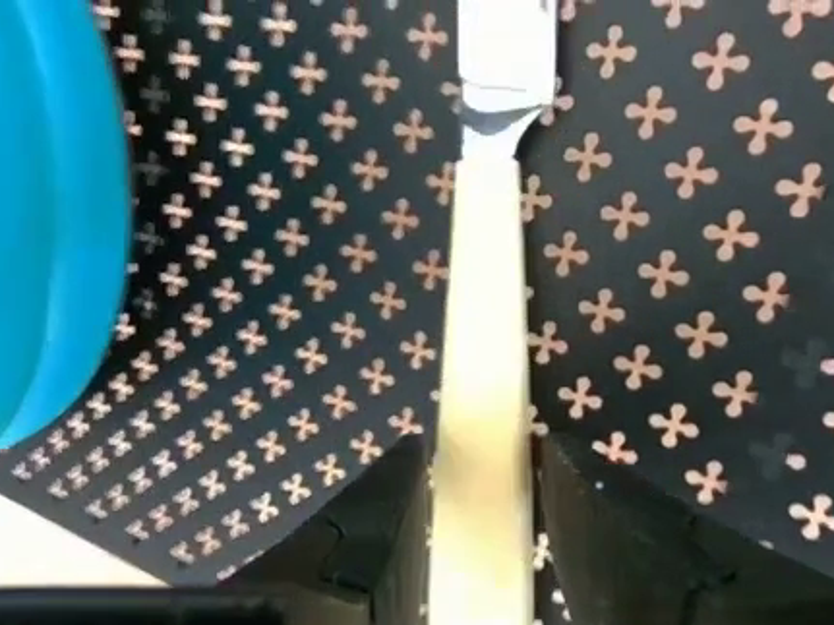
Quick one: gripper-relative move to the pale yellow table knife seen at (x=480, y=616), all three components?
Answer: right 0.0 cm, down 2.7 cm and back 0.9 cm
